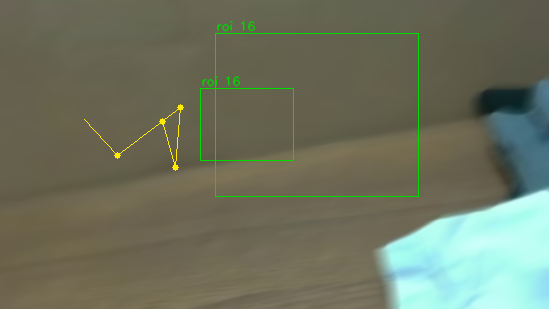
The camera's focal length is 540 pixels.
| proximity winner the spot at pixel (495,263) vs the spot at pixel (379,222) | The spot at pixel (495,263). |
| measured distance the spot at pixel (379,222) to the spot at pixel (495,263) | 0.130 m. |
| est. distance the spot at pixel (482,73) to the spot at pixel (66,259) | 0.489 m. |
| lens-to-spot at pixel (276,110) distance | 0.635 m. |
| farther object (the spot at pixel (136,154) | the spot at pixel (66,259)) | The spot at pixel (136,154). |
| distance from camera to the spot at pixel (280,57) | 0.610 m. |
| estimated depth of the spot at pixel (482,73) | 0.623 m. |
